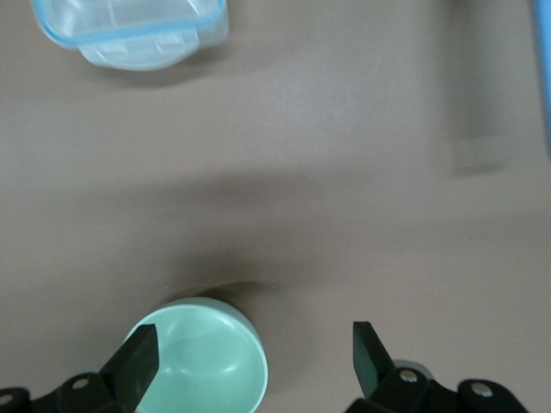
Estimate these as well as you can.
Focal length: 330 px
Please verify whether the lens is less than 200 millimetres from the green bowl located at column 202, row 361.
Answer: No
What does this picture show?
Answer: A black gripper is next to a mint green bowl on a plain greyish surface, with a clear blue-rimmed container at the top left and part of a blue object at the right edge.
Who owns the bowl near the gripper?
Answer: Can't tell from the photo.
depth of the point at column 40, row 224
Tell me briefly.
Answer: Its depth is about 319 millimetres.
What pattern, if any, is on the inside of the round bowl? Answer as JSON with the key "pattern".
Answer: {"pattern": "plain"}
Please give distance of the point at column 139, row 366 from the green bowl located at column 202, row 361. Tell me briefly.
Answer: Estimated: 233 millimetres.
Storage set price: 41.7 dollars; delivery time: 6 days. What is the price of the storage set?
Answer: The storage set costs 41.7 dollars.
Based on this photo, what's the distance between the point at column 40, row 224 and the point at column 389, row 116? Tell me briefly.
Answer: approx 345 millimetres
